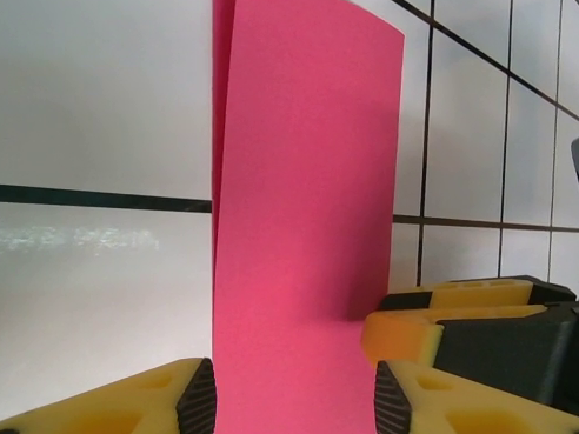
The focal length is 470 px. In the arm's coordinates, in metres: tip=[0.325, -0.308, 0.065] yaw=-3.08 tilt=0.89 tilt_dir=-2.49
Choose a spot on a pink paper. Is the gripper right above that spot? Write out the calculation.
Pink paper: at (303, 258)
Spot straight below the gripper: (154, 328)
Offset right in the picture: about 0.061 m
Offset up in the picture: about 0.015 m
Picture right, in the arm's axes = (cos(yaw), sin(yaw)) = (cos(-3.08), sin(-3.08)) = (-0.998, -0.062)
Picture up, in the arm's axes = (-sin(yaw), cos(yaw)) = (0.062, -0.998)
Move = offset right * picture right + offset up * picture up = 0.061 * (-0.998, -0.062) + 0.015 * (0.062, -0.998) = (-0.060, -0.019) m
Target = tip + move = (0.325, -0.308) + (-0.060, -0.019) = (0.265, -0.327) m
Length of the move = sqrt((-0.060)^2 + (-0.019)^2) = 0.063 m
Lined up (within 0.02 m)? 0.063 >= 0.02, so no
